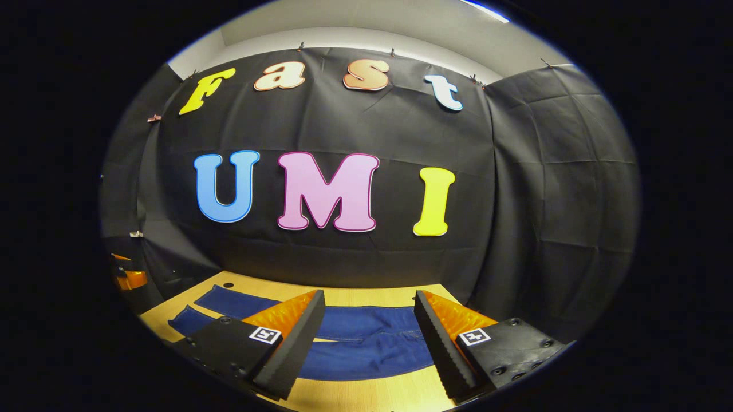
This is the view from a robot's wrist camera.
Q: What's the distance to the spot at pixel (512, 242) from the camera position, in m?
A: Roughly 0.711 m
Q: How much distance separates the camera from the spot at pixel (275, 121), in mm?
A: Roughly 610 mm
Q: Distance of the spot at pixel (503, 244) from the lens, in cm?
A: Roughly 75.2 cm
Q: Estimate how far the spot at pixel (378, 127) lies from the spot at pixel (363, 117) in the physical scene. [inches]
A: Roughly 2.9 in
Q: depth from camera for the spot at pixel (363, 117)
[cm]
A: Roughly 64.6 cm
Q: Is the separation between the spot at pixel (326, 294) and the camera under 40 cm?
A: No
